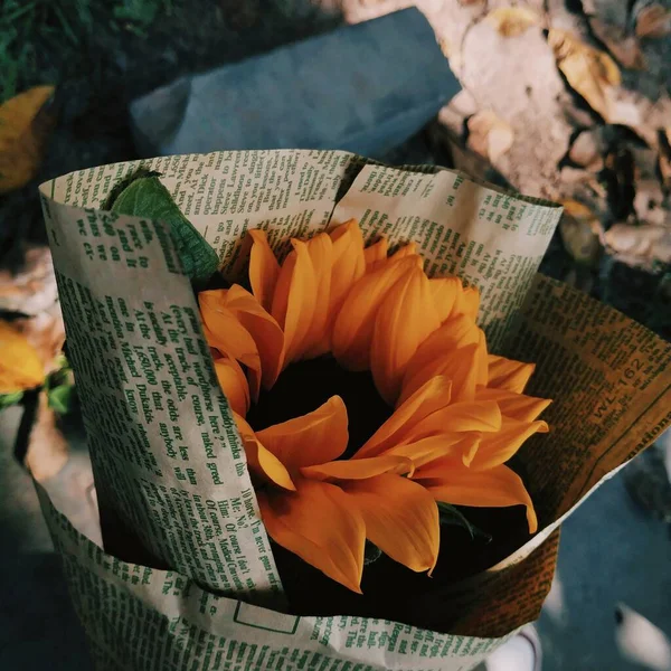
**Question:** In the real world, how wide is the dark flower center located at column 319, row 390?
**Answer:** roughly 52 mm

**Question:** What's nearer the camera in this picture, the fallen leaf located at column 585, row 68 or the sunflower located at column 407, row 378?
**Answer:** the sunflower

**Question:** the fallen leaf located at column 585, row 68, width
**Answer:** roughly 35 mm

